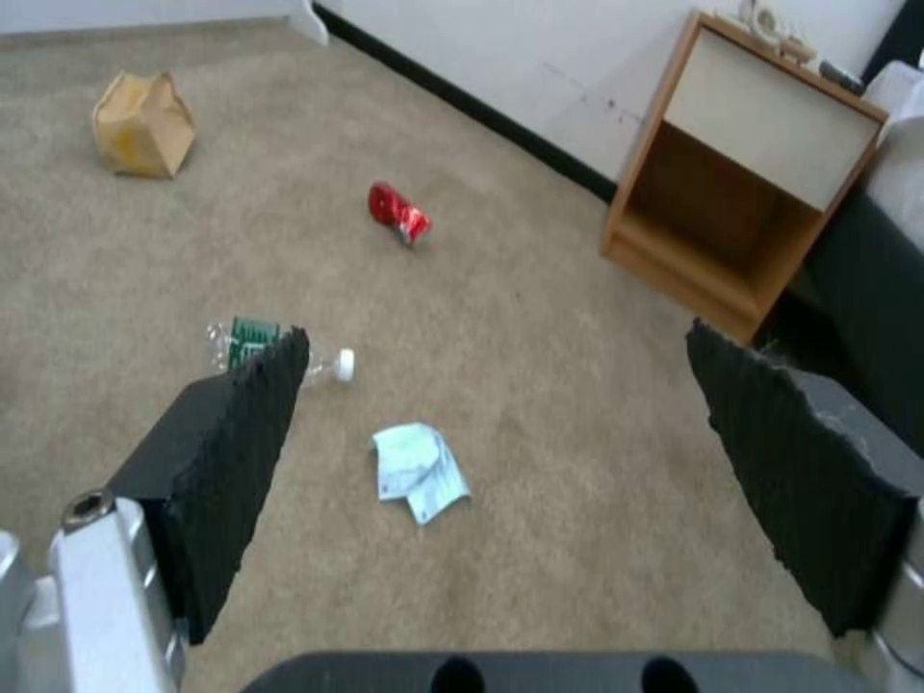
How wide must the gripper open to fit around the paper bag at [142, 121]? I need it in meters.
0.159m
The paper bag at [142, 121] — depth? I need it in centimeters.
71.4cm
